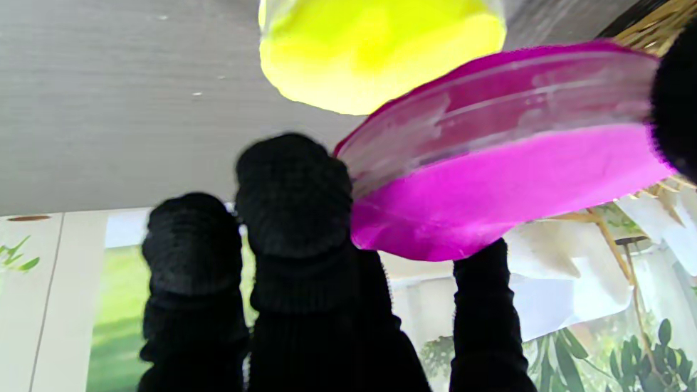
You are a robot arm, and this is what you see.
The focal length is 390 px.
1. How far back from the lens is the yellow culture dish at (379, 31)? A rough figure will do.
12cm
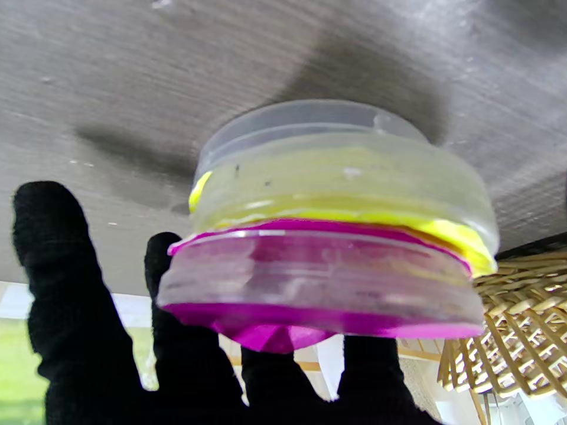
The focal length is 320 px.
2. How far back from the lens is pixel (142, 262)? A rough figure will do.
24cm
